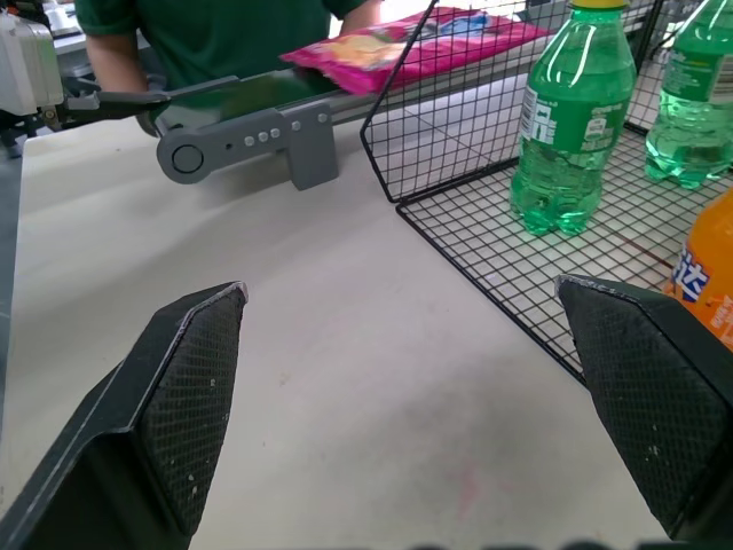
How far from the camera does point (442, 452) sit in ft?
0.69

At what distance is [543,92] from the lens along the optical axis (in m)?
0.27

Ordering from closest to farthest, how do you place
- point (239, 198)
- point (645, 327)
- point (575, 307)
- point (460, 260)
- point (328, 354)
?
1. point (645, 327)
2. point (575, 307)
3. point (328, 354)
4. point (460, 260)
5. point (239, 198)

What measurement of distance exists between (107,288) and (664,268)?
0.38 meters

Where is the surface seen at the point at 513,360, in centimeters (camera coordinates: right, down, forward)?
(8.3, 4.7, 24.5)

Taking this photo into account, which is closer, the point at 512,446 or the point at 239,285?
the point at 239,285

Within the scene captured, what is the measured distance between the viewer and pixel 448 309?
0.28 meters

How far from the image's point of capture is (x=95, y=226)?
0.37 metres

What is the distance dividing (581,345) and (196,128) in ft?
1.02

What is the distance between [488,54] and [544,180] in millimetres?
179

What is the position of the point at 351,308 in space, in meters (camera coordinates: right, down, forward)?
(-0.006, 0.022, 0.282)

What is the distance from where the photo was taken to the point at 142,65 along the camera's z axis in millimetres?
827

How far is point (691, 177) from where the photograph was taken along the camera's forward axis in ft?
1.14

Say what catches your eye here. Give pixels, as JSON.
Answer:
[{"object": "green shirt", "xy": [194, 29]}]

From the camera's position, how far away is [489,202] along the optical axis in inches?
14.27

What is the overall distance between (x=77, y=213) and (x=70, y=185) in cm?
6.4

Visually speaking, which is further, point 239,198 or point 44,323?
point 239,198

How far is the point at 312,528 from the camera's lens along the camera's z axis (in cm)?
18.8
